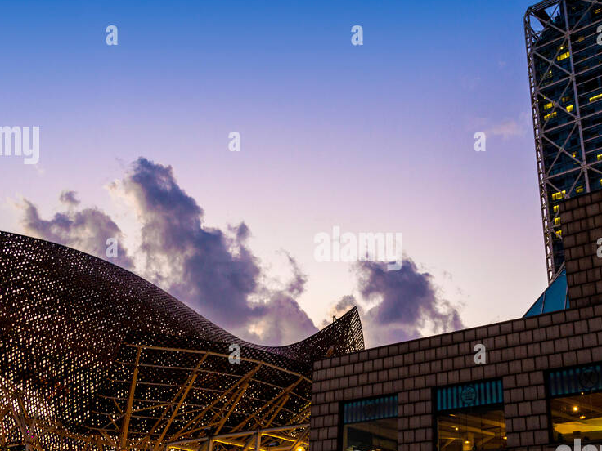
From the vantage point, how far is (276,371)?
152 ft

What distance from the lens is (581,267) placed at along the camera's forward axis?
1915cm

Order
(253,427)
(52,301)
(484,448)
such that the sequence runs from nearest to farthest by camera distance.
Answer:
(484,448) < (52,301) < (253,427)

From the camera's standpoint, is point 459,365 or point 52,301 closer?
point 459,365

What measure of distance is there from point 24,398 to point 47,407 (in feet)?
6.03

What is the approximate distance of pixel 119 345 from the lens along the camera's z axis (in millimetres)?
42745

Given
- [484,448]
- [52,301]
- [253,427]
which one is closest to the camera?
[484,448]

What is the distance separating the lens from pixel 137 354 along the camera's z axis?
43786 millimetres

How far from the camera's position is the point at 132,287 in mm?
48257

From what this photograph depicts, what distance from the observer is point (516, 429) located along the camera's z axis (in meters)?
17.6

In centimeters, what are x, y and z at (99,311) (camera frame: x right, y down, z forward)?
(-1391, 610, 4523)

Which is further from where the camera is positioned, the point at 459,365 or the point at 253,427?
the point at 253,427

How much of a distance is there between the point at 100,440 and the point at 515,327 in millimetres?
44457

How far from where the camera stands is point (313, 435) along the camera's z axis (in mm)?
22326

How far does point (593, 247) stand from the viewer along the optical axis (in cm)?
1923

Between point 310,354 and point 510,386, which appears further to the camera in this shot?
point 310,354

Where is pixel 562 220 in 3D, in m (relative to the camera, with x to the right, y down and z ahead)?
(8.45, -0.18, 19.99)

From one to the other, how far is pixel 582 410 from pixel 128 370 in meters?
35.3

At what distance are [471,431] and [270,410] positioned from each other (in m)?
34.4

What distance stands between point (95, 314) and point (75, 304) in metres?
1.45

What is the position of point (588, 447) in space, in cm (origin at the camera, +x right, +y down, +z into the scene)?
(776, 598, 1608)

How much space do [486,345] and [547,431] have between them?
3428 mm

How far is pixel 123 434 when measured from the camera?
1986 inches
